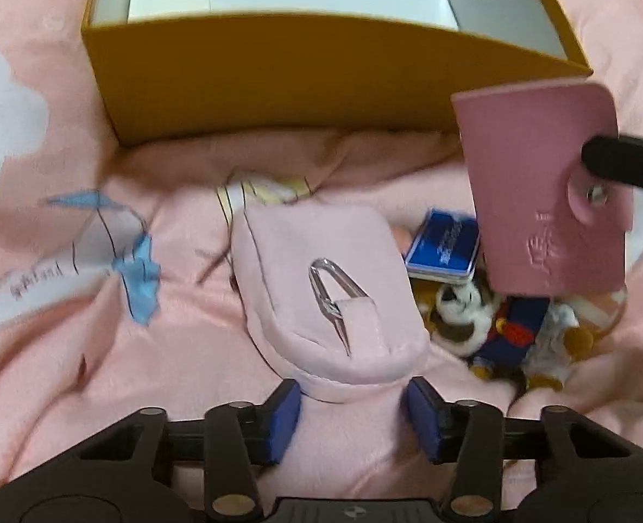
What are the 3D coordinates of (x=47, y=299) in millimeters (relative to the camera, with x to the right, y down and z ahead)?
(-104, 12, 126)

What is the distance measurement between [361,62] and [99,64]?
0.124 metres

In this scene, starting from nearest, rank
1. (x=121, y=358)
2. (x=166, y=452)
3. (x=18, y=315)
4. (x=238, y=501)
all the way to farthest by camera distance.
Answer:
(x=238, y=501), (x=166, y=452), (x=18, y=315), (x=121, y=358)

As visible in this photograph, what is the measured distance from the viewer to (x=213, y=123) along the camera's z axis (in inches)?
8.65

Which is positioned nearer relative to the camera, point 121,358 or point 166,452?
point 166,452

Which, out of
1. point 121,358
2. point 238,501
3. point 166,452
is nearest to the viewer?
point 238,501

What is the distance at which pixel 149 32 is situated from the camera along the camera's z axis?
0.137 m

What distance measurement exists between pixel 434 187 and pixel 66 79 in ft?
0.760

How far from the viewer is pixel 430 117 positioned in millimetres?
239

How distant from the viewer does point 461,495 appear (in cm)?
6.1

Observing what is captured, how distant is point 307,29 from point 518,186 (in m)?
0.113

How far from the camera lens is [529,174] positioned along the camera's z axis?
0.152 meters

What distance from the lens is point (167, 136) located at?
224 mm

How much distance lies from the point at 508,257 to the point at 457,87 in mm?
101

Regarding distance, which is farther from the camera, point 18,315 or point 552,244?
point 552,244

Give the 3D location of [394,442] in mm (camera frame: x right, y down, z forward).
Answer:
(24, 62, 127)

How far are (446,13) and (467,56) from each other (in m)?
0.204

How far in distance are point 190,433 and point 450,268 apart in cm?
14.0

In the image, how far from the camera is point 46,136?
0.136 m

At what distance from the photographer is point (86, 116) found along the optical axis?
158 mm

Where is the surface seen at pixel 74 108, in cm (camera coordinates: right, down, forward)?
(-11.4, -7.1, 15.1)

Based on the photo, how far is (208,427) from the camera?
89 millimetres
